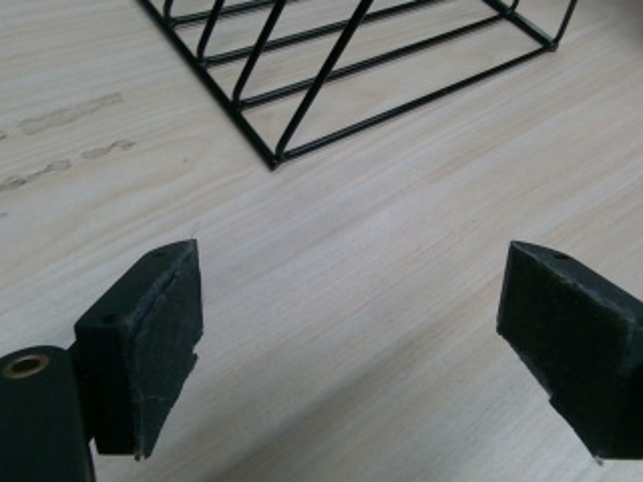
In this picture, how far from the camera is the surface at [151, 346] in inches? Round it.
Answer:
Approx. 3 inches.
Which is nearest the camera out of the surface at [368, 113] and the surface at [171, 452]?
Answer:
The surface at [171, 452].
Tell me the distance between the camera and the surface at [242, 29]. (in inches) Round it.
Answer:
Approx. 8 inches.
